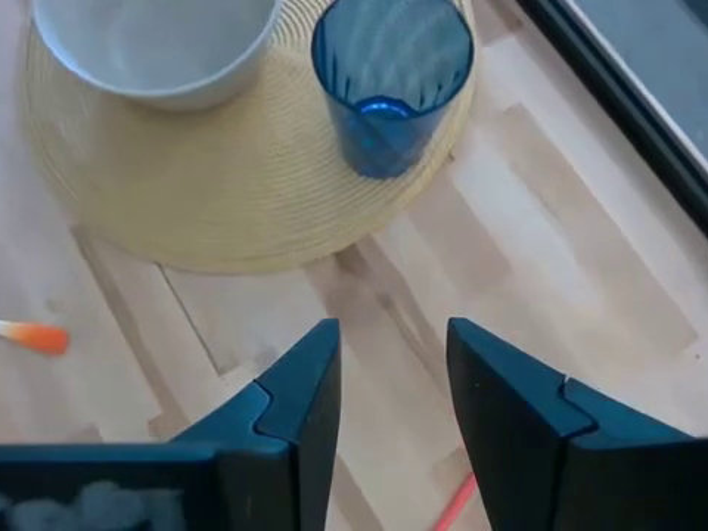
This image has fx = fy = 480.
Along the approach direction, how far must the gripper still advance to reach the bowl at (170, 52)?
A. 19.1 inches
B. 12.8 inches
B. 12.8 inches
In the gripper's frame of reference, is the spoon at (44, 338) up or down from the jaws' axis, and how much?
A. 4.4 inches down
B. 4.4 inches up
A. 4.4 inches down
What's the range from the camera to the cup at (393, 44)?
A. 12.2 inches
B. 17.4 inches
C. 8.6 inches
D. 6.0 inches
A. 12.2 inches
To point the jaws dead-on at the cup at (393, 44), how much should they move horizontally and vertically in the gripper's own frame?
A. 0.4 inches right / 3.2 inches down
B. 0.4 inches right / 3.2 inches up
B. 0.4 inches right / 3.2 inches up
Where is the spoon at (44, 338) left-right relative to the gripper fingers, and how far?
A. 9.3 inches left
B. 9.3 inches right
A. 9.3 inches left
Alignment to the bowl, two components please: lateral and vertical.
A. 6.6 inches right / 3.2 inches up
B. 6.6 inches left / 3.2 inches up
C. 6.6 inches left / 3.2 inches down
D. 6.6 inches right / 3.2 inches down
B. 6.6 inches left / 3.2 inches up
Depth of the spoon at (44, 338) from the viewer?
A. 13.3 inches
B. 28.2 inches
A. 13.3 inches
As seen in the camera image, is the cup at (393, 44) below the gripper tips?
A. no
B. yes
A. no
